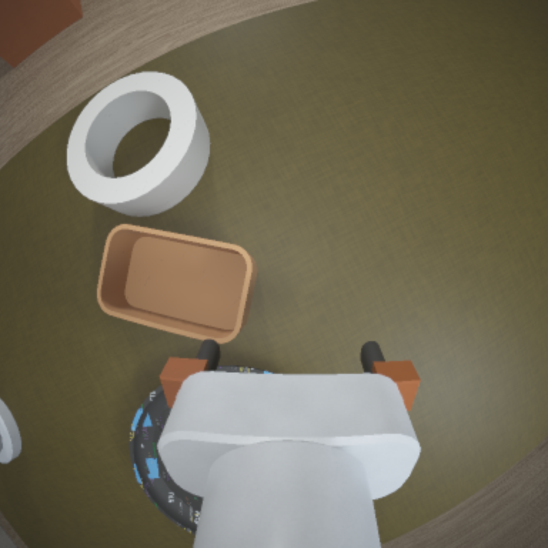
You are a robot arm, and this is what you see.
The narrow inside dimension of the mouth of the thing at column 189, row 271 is 5.9 cm.
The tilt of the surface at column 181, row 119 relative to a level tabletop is 0 degrees.
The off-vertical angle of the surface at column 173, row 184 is 0 degrees.
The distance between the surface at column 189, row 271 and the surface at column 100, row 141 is 14.0 cm.
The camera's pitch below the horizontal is 88 degrees.
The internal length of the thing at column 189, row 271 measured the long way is 10.4 cm.
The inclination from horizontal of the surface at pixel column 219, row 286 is 0 degrees.
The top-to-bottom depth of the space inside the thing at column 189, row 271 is 3.9 cm.
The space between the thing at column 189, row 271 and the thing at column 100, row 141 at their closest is 1.5 cm.
